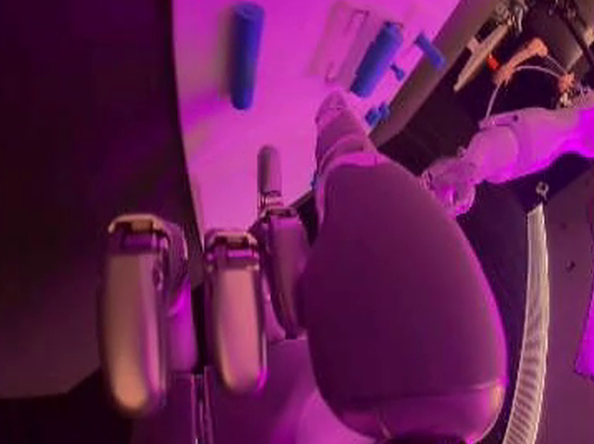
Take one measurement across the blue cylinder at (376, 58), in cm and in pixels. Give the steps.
Real size ≈ 6.4 cm
Opposite edges: (355, 94), (397, 26)
Size in the image = √((397 − 355)² + (94 − 26)²) = 80 px
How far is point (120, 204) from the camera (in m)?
0.12
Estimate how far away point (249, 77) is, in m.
0.11
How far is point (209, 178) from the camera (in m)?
0.18
